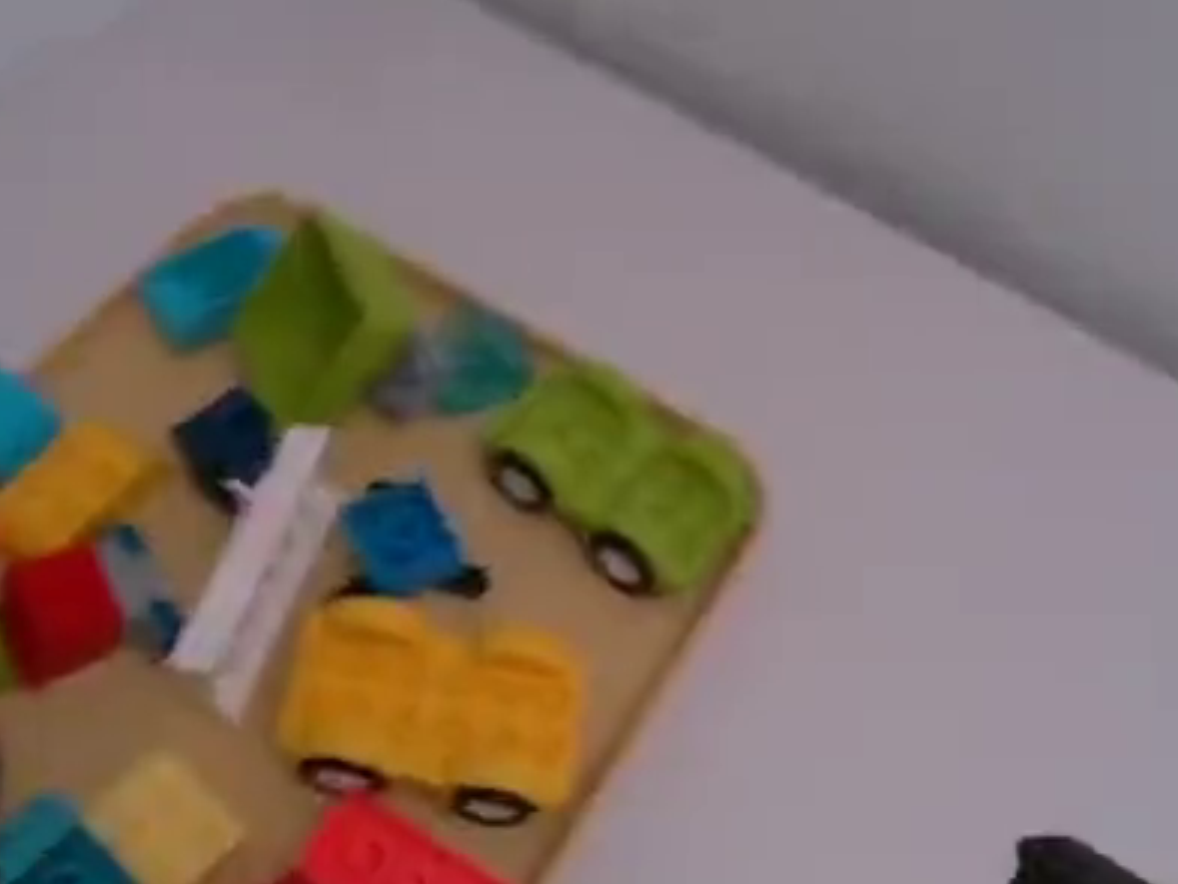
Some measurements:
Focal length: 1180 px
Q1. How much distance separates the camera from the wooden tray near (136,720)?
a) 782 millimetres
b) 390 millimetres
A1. b) 390 millimetres

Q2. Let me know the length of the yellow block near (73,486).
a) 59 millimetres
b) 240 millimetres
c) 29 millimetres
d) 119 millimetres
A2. a) 59 millimetres

